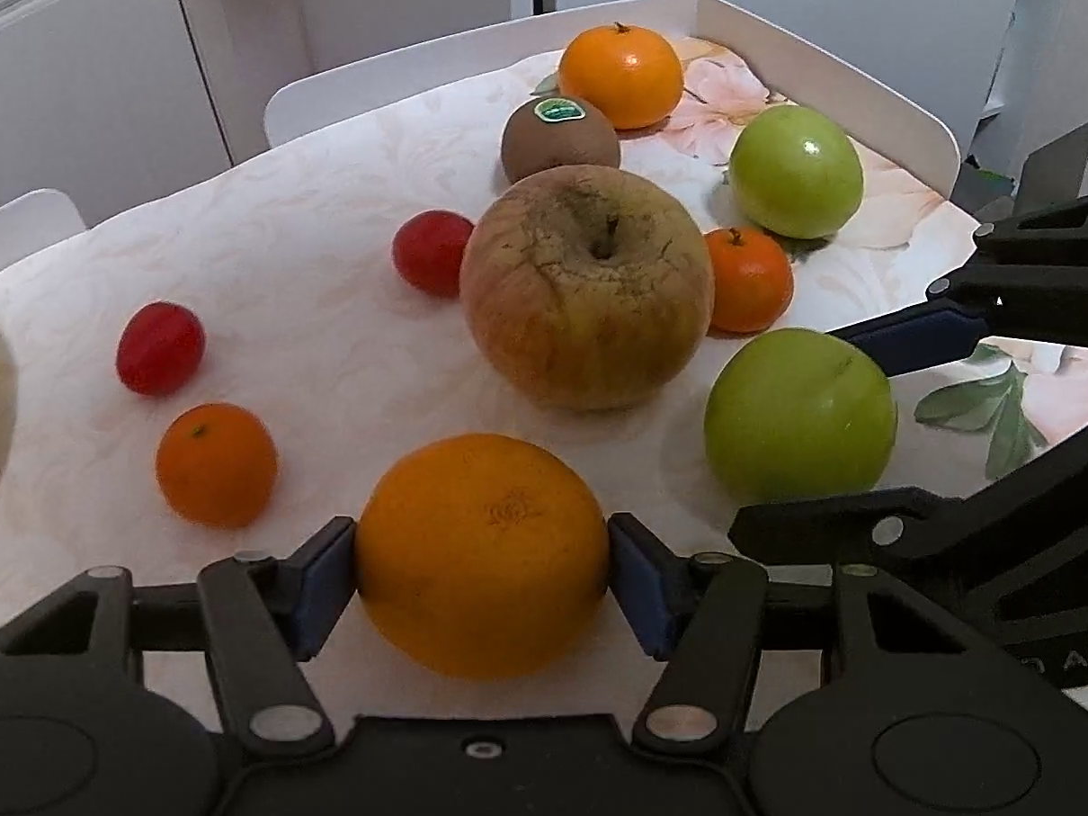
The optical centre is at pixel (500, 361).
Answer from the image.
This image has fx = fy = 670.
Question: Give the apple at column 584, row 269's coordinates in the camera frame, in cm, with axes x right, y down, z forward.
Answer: (2.5, -2.7, 16.6)

